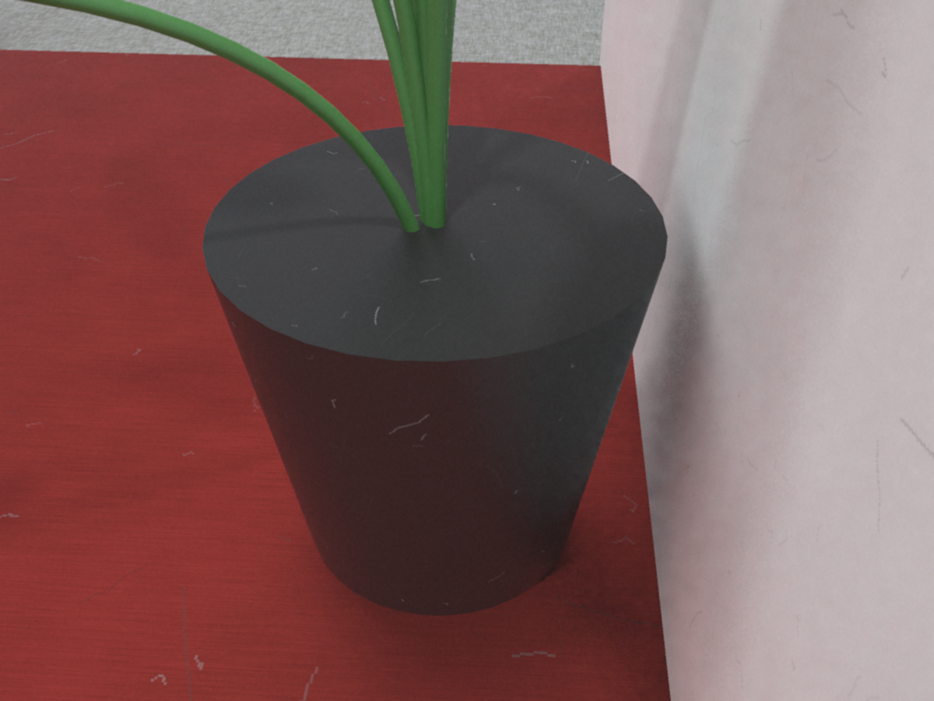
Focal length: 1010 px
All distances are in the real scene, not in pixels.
What's the distance between the spot at (442, 188) and the spot at (915, 98)? No need to be exact. Write numbers in words.
Fourteen centimetres.
Would you say the spot at (293, 470) or the spot at (76, 166) is farther from the camera?
The spot at (76, 166).
What depth does the camera see the spot at (556, 214) at? No need to be exact. Write numbers in words.
Twenty-six centimetres.
How far apart, point to point, are the spot at (470, 178) and the spot at (556, 214)? No need to be exact. Write numbers in words.
Three centimetres.
From the camera's point of view, which is nearer: the spot at (442, 188) or the spot at (915, 98)?
The spot at (915, 98).
Out of the spot at (92, 4) and the spot at (470, 178), which one is the farther away?
The spot at (470, 178).
